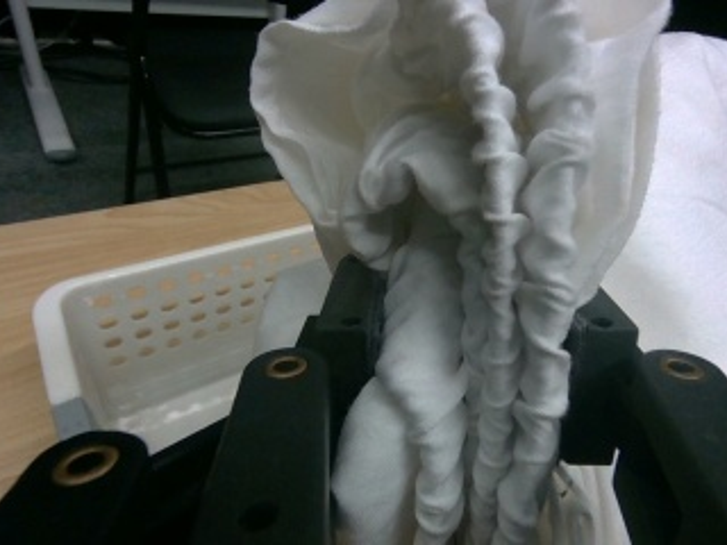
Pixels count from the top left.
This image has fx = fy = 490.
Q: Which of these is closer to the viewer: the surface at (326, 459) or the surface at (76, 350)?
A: surface at (326, 459)
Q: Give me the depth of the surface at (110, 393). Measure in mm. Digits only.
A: 288
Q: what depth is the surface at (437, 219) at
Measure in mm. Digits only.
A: 88
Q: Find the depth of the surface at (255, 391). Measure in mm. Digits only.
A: 67
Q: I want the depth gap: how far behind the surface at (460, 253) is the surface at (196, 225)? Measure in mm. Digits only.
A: 327
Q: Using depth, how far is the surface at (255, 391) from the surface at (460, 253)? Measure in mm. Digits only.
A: 38
